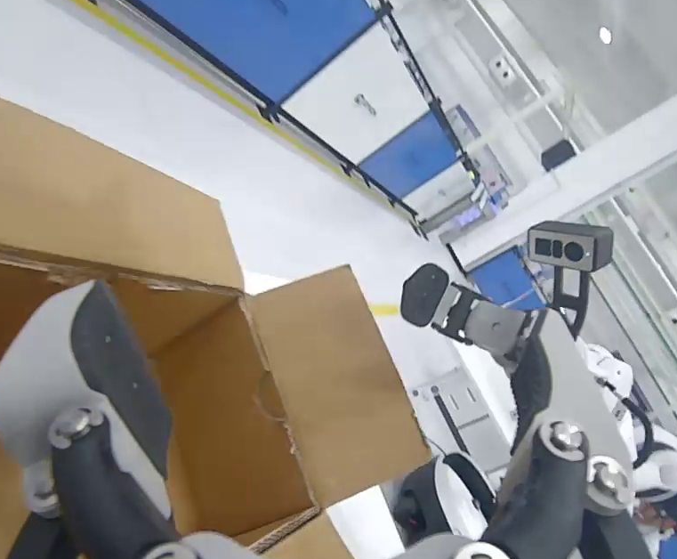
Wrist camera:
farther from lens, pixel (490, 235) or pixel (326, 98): Pixel (490, 235).
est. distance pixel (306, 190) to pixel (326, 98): 2.5 feet.
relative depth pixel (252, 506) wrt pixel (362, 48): -8.6 feet.
